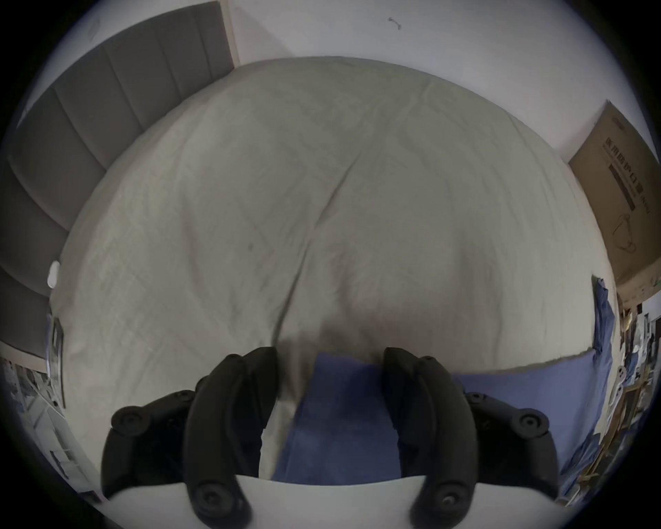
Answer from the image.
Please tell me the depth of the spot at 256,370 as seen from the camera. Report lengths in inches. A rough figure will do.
I'd estimate 3 in.
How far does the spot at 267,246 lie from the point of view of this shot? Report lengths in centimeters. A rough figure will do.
Looks like 12 cm.
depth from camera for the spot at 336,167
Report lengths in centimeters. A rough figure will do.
15 cm, roughly.
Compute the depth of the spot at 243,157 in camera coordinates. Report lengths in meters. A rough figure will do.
Maybe 0.16 m.
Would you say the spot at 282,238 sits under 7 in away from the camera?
Yep
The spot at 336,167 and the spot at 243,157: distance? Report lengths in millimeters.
My estimate is 94 mm.
